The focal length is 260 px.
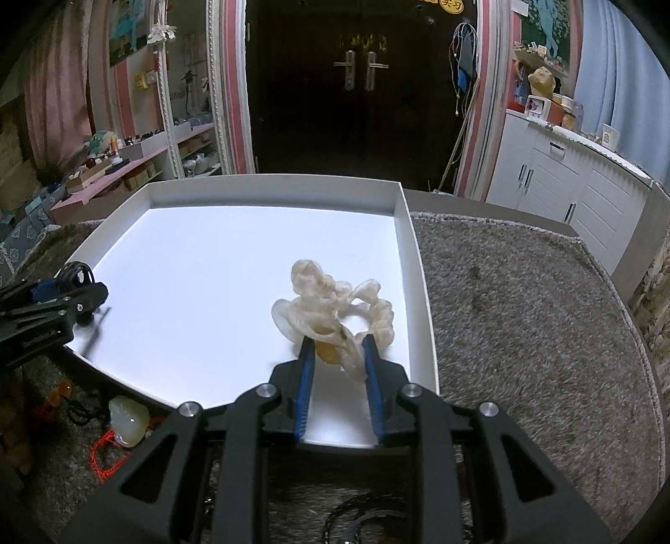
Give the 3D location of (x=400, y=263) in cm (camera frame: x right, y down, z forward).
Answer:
(5.4, -1.0, 20.9)

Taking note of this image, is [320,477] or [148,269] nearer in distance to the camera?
[320,477]

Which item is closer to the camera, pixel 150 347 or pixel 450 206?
pixel 150 347

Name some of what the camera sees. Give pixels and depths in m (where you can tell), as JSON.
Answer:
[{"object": "red cord", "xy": [94, 459]}, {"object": "tray", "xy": [209, 259], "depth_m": 0.209}]

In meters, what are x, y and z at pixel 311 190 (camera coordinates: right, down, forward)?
(-0.026, -0.091, 0.267)

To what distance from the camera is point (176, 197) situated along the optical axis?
0.281m

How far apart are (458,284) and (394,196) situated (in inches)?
4.56

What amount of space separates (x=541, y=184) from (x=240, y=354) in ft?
4.086

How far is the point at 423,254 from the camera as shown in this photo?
0.223 m

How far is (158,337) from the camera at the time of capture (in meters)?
0.147

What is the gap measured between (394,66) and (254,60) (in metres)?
0.881

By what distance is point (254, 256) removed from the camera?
8.36 inches

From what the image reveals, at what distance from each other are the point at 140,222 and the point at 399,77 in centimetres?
160.8

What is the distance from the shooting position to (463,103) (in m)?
1.223

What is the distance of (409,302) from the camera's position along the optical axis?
0.169 meters

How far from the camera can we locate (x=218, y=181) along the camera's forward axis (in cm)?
27.0

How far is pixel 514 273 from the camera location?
0.209 metres
